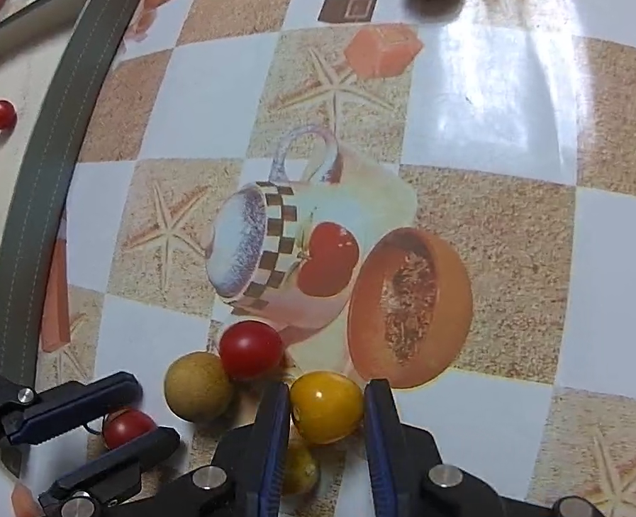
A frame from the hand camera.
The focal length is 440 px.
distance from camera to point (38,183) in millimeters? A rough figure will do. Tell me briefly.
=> 194mm or so.
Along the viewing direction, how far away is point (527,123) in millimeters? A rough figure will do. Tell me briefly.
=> Depth: 137mm.
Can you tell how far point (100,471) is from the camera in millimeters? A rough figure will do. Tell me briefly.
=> Somewhere near 125mm.
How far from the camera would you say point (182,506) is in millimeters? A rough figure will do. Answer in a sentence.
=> The camera is 68mm from point (182,506).
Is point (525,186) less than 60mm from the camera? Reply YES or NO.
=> NO
